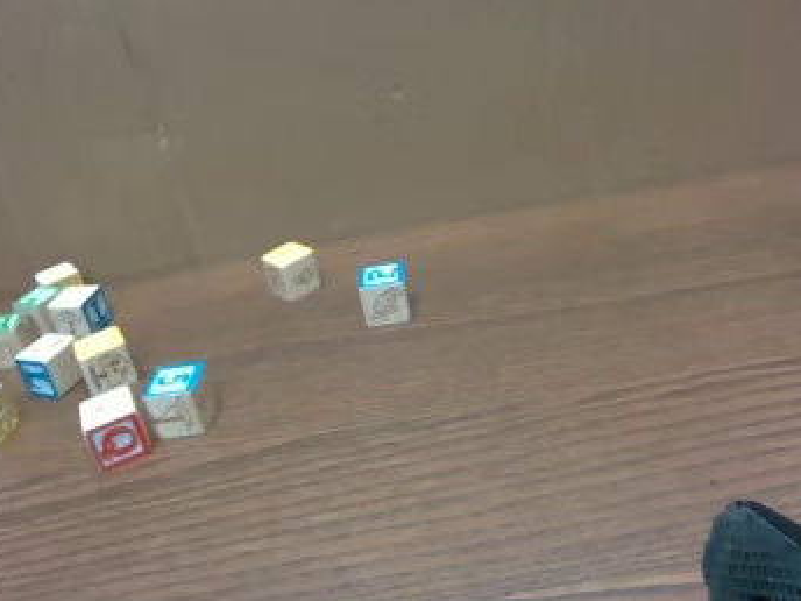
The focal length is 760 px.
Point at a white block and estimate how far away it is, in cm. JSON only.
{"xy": [385, 276], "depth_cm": 48.3}
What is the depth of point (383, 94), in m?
0.578
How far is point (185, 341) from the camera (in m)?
0.531
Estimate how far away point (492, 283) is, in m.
0.513
